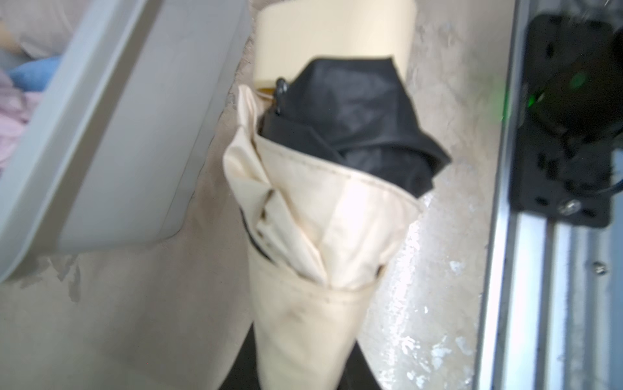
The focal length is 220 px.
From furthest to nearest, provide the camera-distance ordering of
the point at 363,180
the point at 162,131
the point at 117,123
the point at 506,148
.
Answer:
the point at 506,148 > the point at 162,131 > the point at 117,123 > the point at 363,180

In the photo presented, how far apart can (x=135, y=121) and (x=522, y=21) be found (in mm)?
371

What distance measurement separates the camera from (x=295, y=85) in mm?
61

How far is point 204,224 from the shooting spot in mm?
220

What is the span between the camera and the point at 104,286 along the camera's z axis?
217 mm

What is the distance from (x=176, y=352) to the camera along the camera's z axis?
6.6 cm

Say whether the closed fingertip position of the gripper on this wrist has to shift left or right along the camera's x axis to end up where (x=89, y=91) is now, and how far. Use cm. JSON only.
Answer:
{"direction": "left", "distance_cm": 9.1}

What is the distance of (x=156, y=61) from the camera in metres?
0.13

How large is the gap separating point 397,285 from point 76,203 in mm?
227

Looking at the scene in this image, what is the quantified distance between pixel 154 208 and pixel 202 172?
0.223 feet

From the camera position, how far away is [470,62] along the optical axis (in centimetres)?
22.8

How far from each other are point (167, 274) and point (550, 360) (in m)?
0.34

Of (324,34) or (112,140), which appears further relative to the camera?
(112,140)

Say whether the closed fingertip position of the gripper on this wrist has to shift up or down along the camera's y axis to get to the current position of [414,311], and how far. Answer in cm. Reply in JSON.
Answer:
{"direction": "down", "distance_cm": 4.9}

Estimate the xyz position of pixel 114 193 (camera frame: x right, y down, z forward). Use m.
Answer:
(-0.109, 0.002, 0.127)

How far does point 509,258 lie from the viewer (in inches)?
7.55

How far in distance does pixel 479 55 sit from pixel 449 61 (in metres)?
0.03

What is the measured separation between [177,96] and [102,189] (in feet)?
0.25

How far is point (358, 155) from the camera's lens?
0.05 m

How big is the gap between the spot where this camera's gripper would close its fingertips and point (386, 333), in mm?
135

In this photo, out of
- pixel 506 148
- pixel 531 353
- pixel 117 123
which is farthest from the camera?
pixel 506 148

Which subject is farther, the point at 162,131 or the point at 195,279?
the point at 195,279

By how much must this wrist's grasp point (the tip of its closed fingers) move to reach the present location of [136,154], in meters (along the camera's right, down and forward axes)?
(-0.102, -0.070, 0.039)

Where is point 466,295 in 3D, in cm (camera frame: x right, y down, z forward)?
(14.3, 8.7, 18.8)

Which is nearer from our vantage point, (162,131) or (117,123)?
(117,123)

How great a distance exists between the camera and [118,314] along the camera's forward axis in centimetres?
21.0

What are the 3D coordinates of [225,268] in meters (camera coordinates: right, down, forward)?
(-0.073, 0.071, 0.209)
